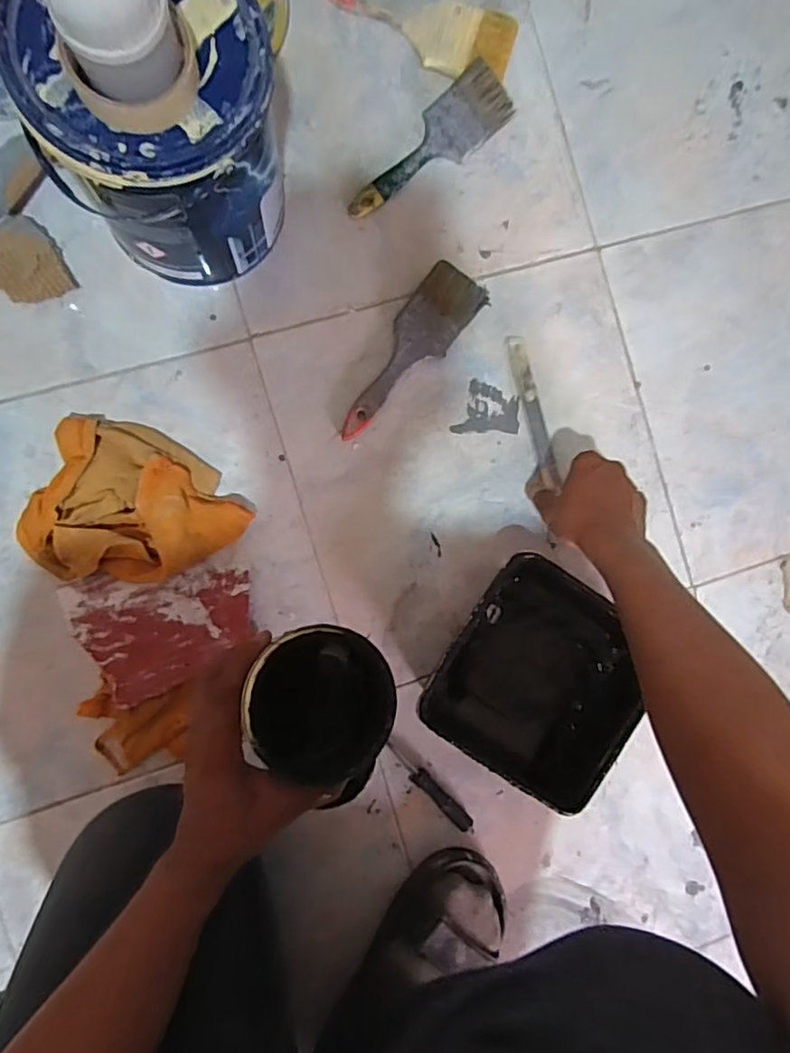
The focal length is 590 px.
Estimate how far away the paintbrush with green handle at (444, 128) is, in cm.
62.0
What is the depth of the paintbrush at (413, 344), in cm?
61.6
